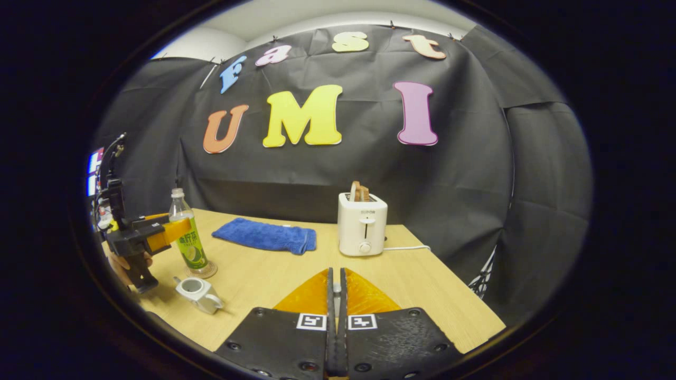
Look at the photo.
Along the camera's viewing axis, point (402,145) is 54.5 centimetres out.
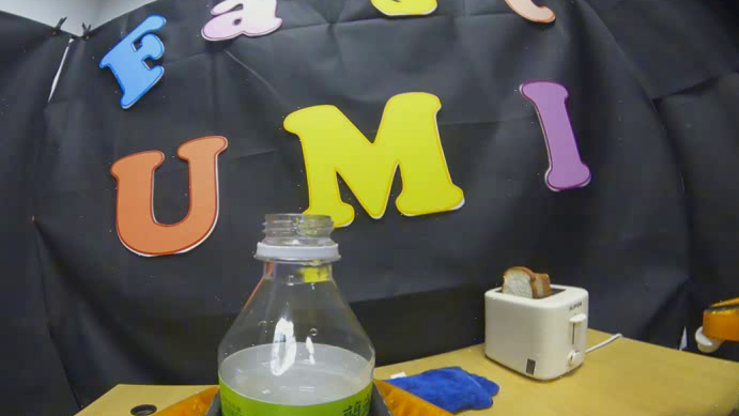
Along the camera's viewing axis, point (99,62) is 65.7 centimetres out.
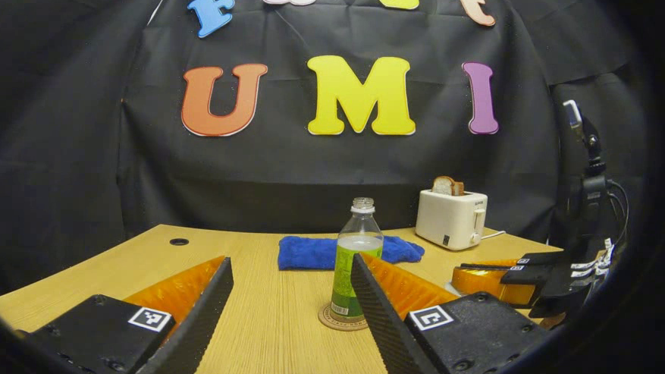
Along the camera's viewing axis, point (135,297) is 7.4 centimetres out.
